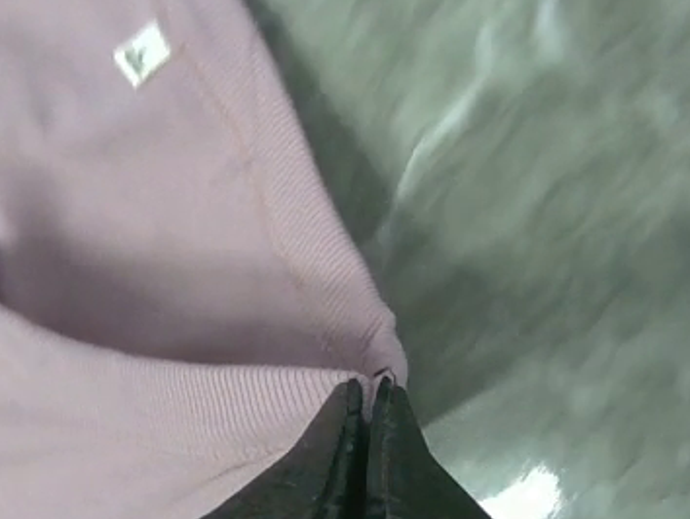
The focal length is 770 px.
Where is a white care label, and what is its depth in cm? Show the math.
Position in the image: (145, 49)
Edge pixels: (123, 71), (164, 38)
Size in pixels = √((164 − 123)² + (71 − 38)²) = 53 px
True size ≈ 1.5 cm
Distance = focal length × true size / size in pixels = 770 × 1.5 / 53 = 21.8 cm
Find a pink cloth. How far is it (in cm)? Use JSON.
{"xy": [90, 359], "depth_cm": 22.4}
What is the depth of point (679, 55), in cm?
17.9
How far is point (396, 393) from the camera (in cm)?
14.1
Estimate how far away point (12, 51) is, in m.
0.221
